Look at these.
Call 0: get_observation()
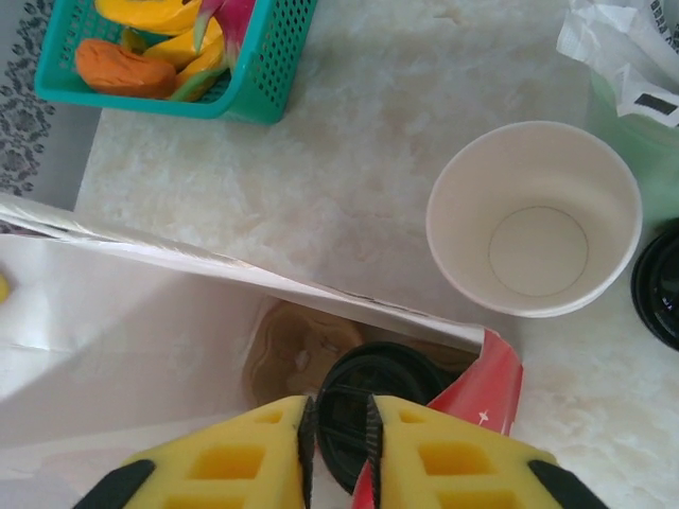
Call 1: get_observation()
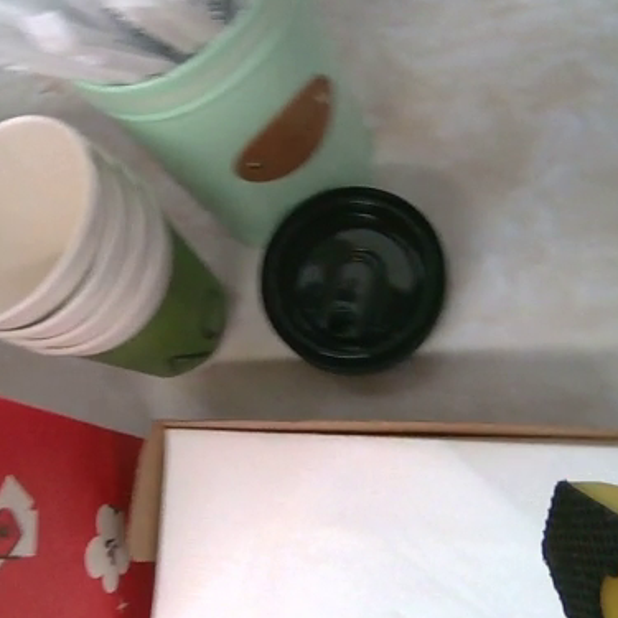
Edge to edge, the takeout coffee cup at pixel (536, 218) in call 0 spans 9 cm.
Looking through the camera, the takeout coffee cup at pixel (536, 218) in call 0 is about 28 cm away.
